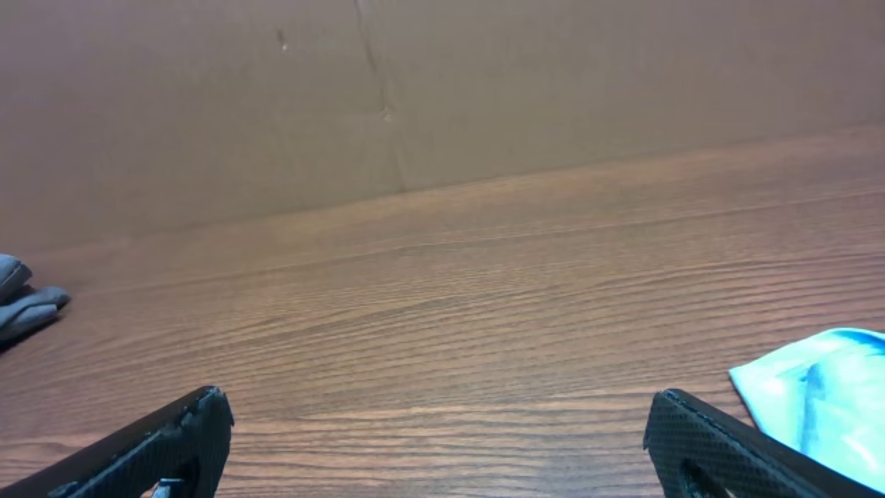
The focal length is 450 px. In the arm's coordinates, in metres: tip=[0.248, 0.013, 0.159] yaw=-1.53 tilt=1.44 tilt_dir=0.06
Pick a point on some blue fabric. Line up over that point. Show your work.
Blue fabric: pixel (812, 386)
Going straight down, the gripper lands: below the picture
Error right in the picture ≈ 0.188 m
Error up in the picture ≈ 0.111 m
Picture right, in the arm's axes = (cos(yaw), sin(yaw)) = (cos(-1.53), sin(-1.53)) = (0.041, -0.999)
Picture up, in the arm's axes = (-sin(yaw), cos(yaw)) = (0.999, 0.041)
Move = error right · picture right + error up · picture up = 0.188 · (0.041, -0.999) + 0.111 · (0.999, 0.041) = (0.119, -0.183) m
Target = tip + move = (0.248, 0.013) + (0.119, -0.183) = (0.367, -0.170) m
Length of the move = √(0.119² + (-0.183)²) = 0.218 m
Lined up before moving (within 0.02 m)? 0.218 ≥ 0.02, so no
